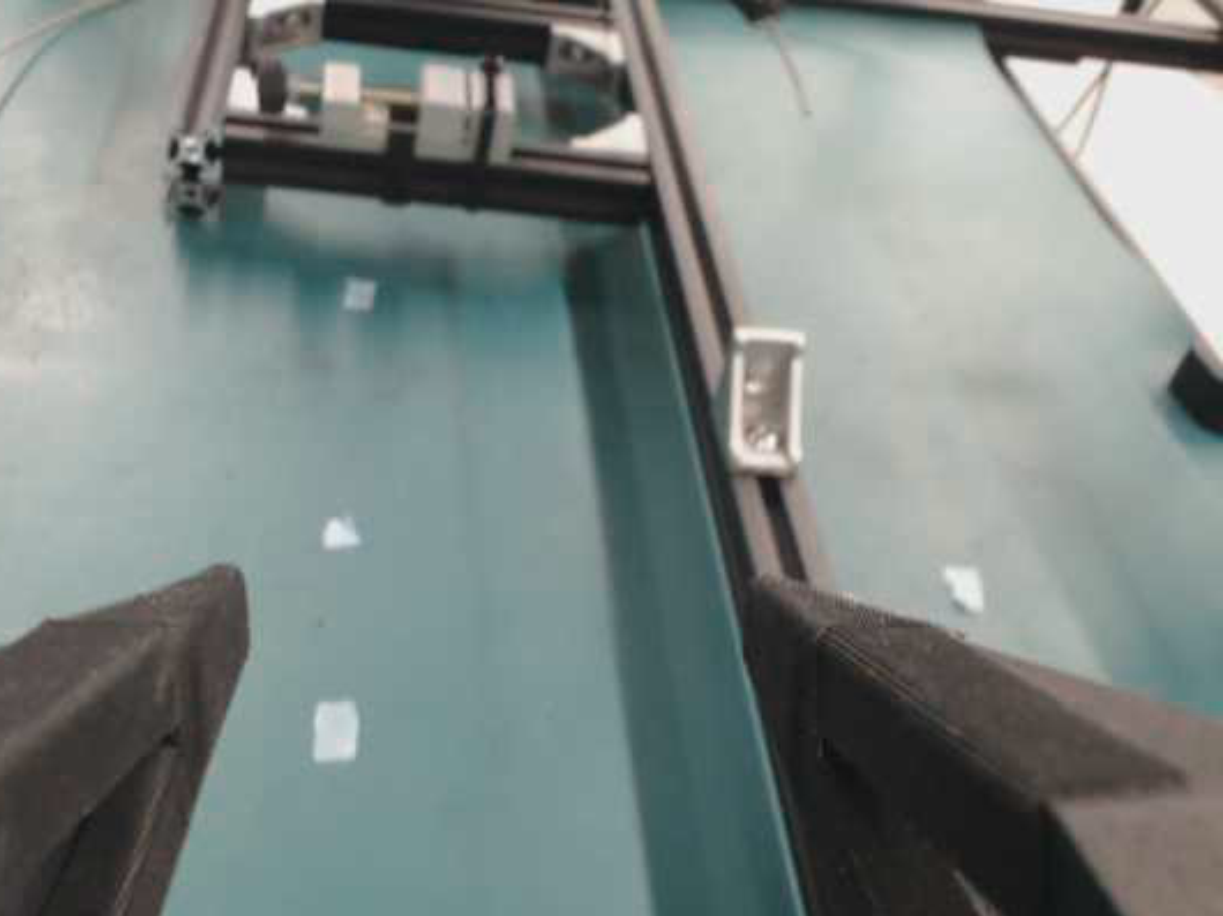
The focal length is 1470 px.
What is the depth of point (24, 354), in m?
0.452
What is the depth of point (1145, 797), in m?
0.095
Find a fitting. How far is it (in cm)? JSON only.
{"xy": [767, 400], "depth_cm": 39.9}
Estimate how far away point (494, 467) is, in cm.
43.6
